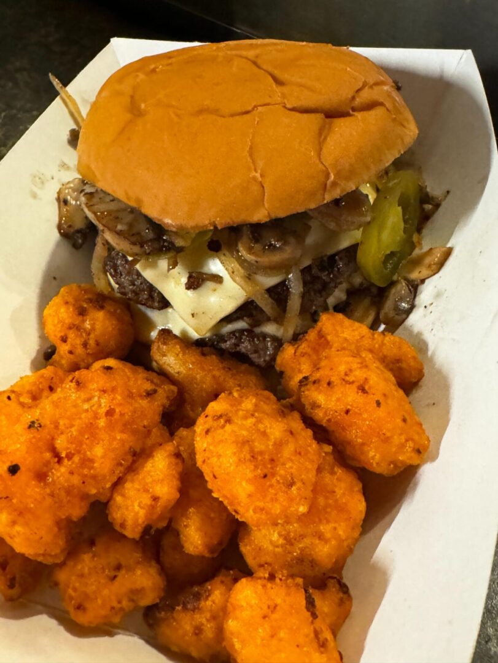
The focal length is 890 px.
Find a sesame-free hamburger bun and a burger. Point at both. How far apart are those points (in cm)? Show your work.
Sesame-free hamburger bun: at (242, 130), depth ≈ 27.6 cm
Burger: at (251, 193), depth ≈ 27.5 cm
Gap in the image plane ≈ 2.0 cm
Depth gap = 27.6 - 27.5 = 0.1 cm
Straight-line distance = sqrt(gap in the image plane^2 + depth gap^2) = sqrt(2.0^2 + 0.1^2) = 2.0 cm
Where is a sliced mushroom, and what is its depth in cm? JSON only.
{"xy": [124, 224], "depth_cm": 30.2}
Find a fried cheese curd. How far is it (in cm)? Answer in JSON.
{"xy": [350, 341], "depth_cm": 28.9}
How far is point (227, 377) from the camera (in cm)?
30.6
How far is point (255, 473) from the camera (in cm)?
24.8
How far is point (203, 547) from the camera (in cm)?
26.4
